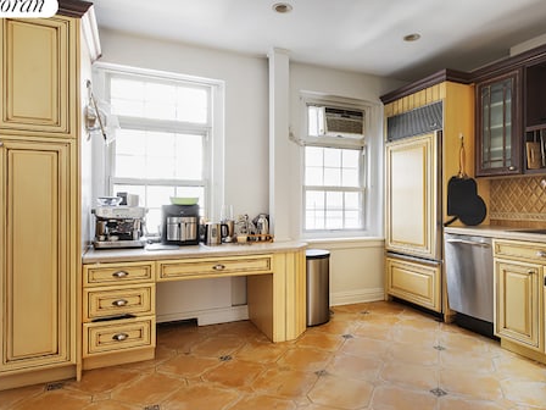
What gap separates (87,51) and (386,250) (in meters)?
3.38

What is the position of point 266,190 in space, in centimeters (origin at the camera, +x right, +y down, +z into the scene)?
(-6, -14, 399)

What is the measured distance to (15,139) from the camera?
2.53 metres

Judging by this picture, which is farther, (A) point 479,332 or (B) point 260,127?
(B) point 260,127

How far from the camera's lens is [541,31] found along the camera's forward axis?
120 inches

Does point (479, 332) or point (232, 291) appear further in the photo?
point (232, 291)

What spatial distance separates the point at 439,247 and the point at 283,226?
4.96ft

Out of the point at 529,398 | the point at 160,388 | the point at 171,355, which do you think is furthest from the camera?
the point at 171,355

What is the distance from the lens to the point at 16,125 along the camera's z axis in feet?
8.33

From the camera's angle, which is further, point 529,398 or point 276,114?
point 276,114

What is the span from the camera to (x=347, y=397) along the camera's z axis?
2220 mm

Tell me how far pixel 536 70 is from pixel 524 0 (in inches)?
25.5

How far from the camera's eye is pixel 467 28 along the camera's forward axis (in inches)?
122

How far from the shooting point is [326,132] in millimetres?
4252

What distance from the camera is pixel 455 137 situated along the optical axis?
3.45m

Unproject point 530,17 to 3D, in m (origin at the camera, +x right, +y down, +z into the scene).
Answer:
(2.04, -1.49, 2.85)

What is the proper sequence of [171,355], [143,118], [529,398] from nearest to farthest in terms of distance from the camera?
[529,398] < [171,355] < [143,118]

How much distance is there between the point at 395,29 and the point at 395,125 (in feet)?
3.74

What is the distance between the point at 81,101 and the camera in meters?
2.69

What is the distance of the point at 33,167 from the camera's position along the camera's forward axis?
2.57 meters

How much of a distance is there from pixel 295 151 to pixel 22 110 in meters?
2.40

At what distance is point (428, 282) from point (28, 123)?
11.2 feet

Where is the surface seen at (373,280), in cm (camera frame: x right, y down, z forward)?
(116, 86, 430)
